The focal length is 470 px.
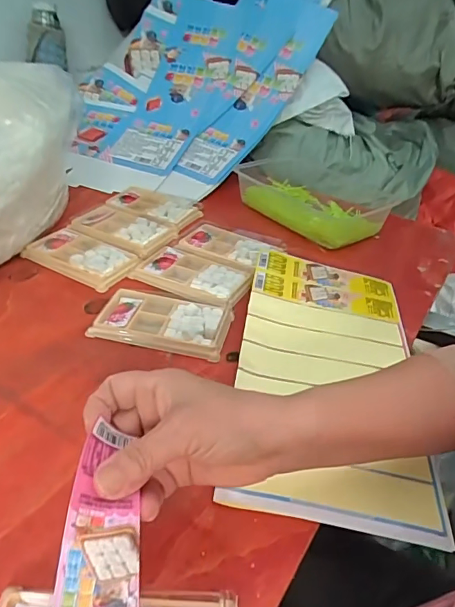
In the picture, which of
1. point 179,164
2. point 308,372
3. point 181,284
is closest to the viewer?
point 308,372

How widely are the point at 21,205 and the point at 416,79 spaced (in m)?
0.736

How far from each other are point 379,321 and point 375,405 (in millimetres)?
228

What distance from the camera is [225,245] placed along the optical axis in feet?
2.070

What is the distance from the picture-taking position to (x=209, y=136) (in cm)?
82.4

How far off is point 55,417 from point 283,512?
0.656ft

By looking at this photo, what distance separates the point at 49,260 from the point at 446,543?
0.490 metres

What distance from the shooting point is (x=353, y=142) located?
0.908 m

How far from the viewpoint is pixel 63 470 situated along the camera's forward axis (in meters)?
0.350

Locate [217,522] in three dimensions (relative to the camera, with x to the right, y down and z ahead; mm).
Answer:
(-7, 154, 328)

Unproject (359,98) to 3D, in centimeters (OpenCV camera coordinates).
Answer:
(26.6, -41.3, 94.3)

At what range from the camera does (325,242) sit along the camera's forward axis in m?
0.650

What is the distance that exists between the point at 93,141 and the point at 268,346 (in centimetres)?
56.5

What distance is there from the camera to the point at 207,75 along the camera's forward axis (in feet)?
2.820

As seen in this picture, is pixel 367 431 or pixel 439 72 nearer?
pixel 367 431

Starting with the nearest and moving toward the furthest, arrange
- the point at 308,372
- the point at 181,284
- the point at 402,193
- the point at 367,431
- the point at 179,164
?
the point at 367,431 < the point at 308,372 < the point at 181,284 < the point at 179,164 < the point at 402,193

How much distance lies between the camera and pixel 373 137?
928 millimetres

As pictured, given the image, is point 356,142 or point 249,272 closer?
point 249,272

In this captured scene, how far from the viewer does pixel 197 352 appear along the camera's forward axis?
459 mm

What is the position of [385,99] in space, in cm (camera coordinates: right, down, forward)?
(33.2, -42.8, 98.3)

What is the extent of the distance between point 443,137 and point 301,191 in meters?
0.642

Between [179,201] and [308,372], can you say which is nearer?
[308,372]

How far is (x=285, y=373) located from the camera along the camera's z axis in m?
0.442
